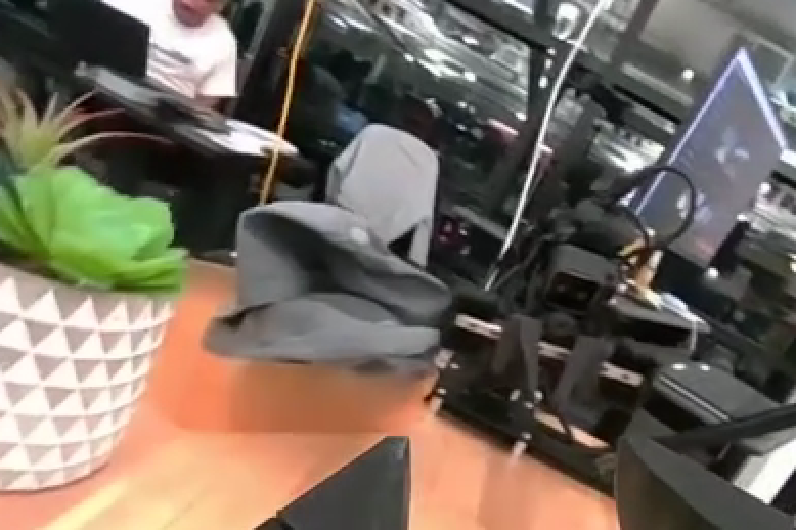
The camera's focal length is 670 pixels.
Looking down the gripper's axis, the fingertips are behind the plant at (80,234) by 0.239m.
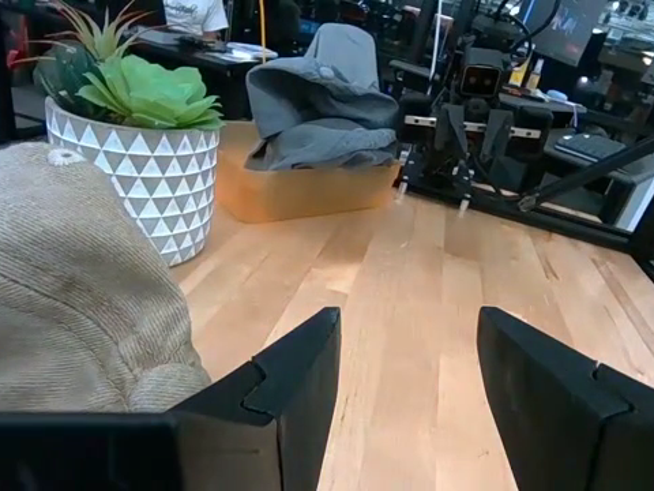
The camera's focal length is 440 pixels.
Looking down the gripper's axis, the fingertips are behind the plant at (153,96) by 0.264m.
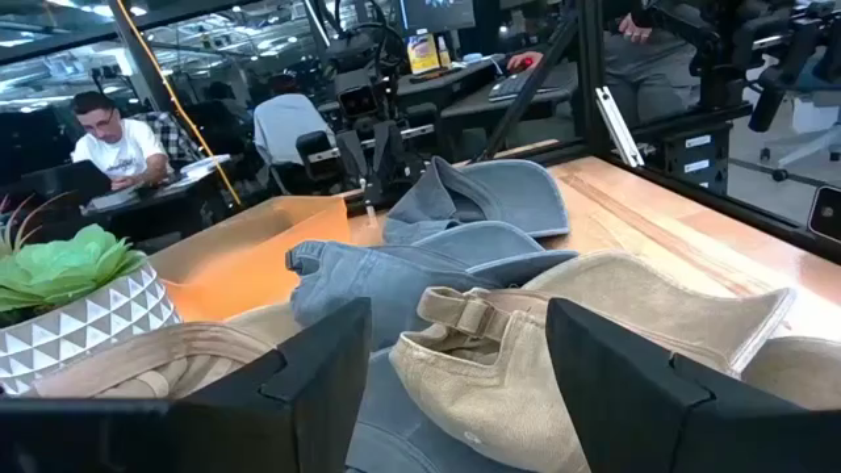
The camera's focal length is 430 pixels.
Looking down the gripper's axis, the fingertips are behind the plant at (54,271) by 0.201m.
